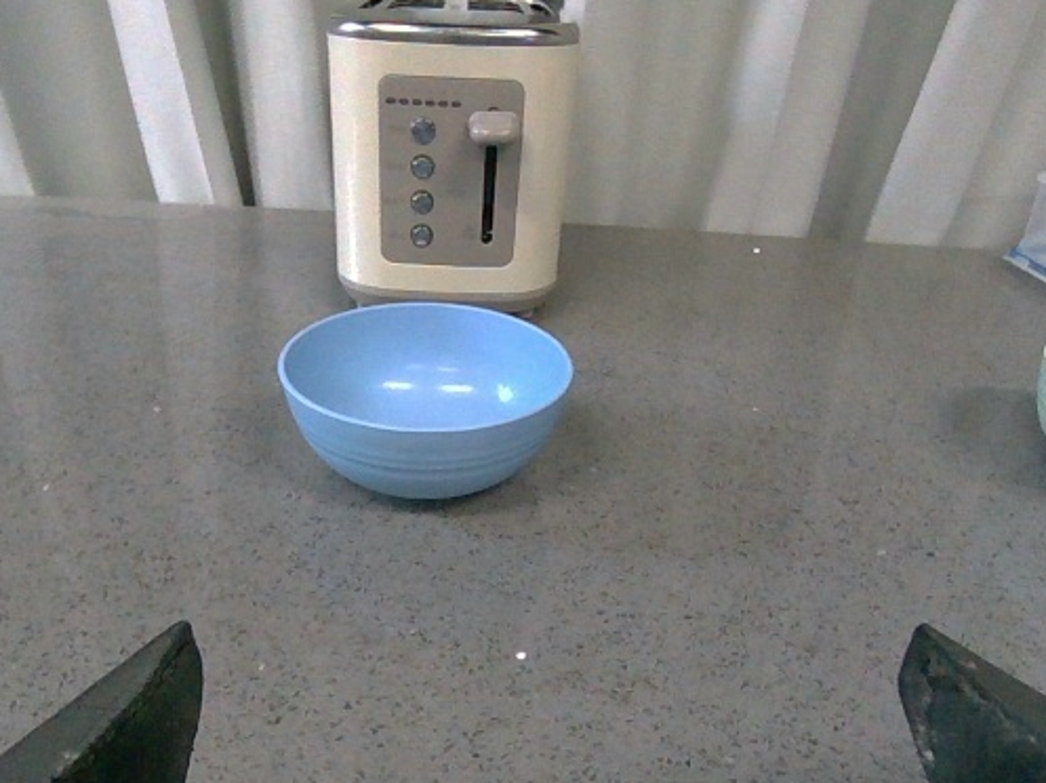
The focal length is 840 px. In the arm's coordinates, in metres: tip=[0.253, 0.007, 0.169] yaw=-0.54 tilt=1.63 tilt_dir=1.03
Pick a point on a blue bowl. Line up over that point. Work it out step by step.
Blue bowl: at (426, 396)
Going straight down, the gripper lands: below the picture
Error right in the picture ~ -0.024 m
Error up in the picture ~ 0.342 m
Picture right, in the arm's axes = (cos(yaw), sin(yaw)) = (cos(-0.54), sin(-0.54)) = (0.858, -0.514)
Picture up, in the arm's axes = (-sin(yaw), cos(yaw)) = (0.514, 0.858)
Move = error right * picture right + error up * picture up = -0.024 * (0.858, -0.514) + 0.342 * (0.514, 0.858) = (0.155, 0.306) m
New position = tip + move = (0.253, 0.007) + (0.155, 0.306) = (0.408, 0.313) m
Length of the move = sqrt(0.155**2 + 0.306**2) = 0.343 m
Lined up before moving (within 0.02 m)? 0.343 >= 0.02, so no
